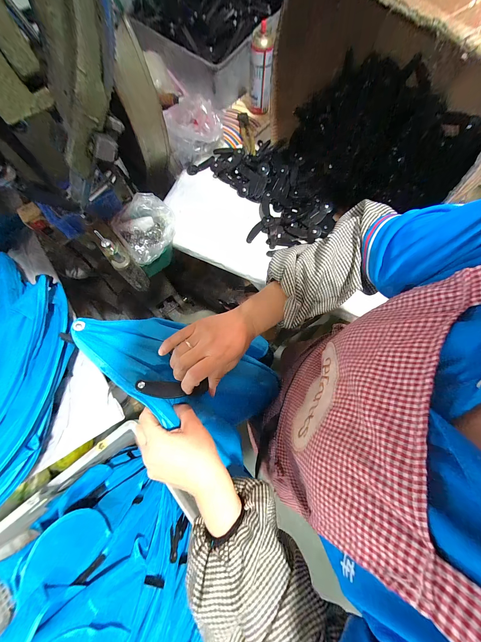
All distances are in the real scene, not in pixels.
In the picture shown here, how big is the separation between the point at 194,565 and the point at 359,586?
6.37 inches

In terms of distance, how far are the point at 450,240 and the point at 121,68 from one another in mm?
591

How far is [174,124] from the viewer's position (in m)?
0.58

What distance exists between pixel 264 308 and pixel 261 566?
0.907 feet

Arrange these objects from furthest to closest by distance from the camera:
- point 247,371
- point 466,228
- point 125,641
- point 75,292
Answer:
point 75,292 → point 125,641 → point 247,371 → point 466,228

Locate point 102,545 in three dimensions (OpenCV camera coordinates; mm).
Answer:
(-349, 566, 591)

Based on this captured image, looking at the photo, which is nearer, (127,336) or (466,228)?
(466,228)

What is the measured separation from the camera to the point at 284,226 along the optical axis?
609 millimetres

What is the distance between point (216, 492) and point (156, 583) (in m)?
0.62

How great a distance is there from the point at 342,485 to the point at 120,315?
55.10 inches

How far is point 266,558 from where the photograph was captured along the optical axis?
234mm

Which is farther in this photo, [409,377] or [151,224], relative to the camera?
[151,224]

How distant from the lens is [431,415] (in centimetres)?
15.3

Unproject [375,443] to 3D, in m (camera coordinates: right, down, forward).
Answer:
(0.100, 0.091, 0.174)

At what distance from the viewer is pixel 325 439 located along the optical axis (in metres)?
0.22

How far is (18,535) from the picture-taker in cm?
79.3

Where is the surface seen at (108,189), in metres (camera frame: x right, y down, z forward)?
(-0.265, -0.264, 0.469)

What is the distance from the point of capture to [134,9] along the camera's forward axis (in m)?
0.66

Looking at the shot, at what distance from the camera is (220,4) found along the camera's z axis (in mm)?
660

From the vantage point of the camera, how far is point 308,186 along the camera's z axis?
2.061 ft

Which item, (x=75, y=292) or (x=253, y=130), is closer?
(x=253, y=130)

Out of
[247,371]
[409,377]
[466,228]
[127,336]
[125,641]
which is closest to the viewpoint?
[409,377]

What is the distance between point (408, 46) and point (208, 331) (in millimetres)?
749
